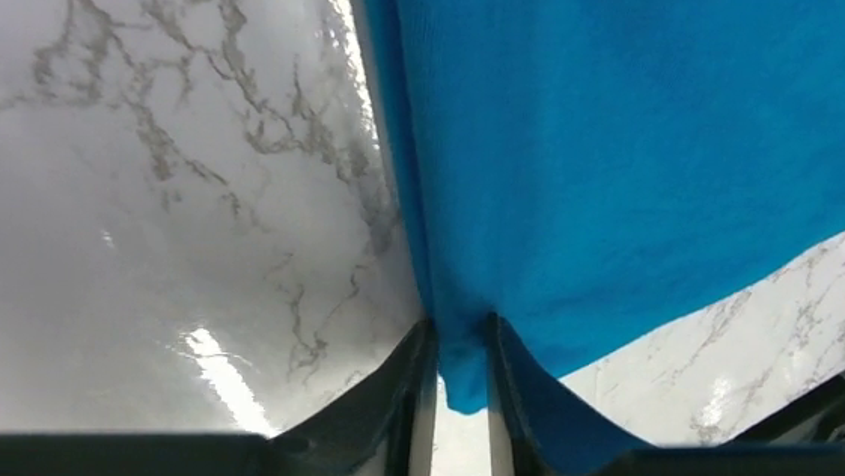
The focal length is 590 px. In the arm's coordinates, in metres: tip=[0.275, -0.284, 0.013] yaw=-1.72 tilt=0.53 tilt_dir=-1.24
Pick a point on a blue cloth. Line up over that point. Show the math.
Blue cloth: at (648, 94)
Where the gripper would land: (454, 327)
Gap right in the picture ≈ 0.051 m
Gap up in the picture ≈ 0.052 m
Picture right, in the arm's axes = (cos(yaw), sin(yaw)) = (cos(-1.72), sin(-1.72)) = (-0.149, -0.989)
Picture up, in the arm's axes = (-sin(yaw), cos(yaw)) = (0.989, -0.149)
Move = gap right × picture right + gap up × picture up = 0.051 × (-0.149, -0.989) + 0.052 × (0.989, -0.149) = (0.044, -0.058) m
Target = tip + move = (0.275, -0.284) + (0.044, -0.058) = (0.319, -0.342) m
Length of the move = √(0.044² + (-0.058)²) = 0.073 m
Lined up to begin with (within 0.02 m)? 0.073 ≥ 0.02, so no
